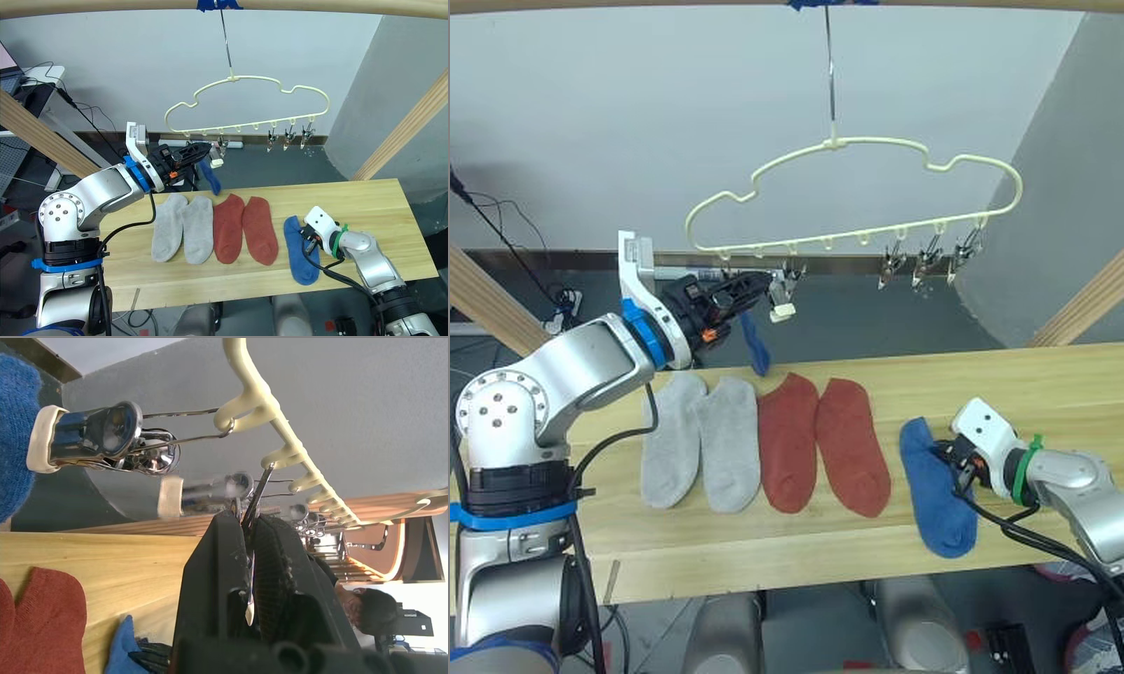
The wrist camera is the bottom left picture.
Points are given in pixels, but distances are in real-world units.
A straight line from the point at column 154, row 541 to the point at column 109, row 615 would be 0.126 m long.
The range from the camera to the point at column 273, row 527 is 0.080 m.
When the metal clip near column 256, row 499 and the point at column 418, row 421 are compared by distance to the camera, the closer is the metal clip near column 256, row 499.
The point at column 246, row 532 lies at roughly 0.094 m from the camera.
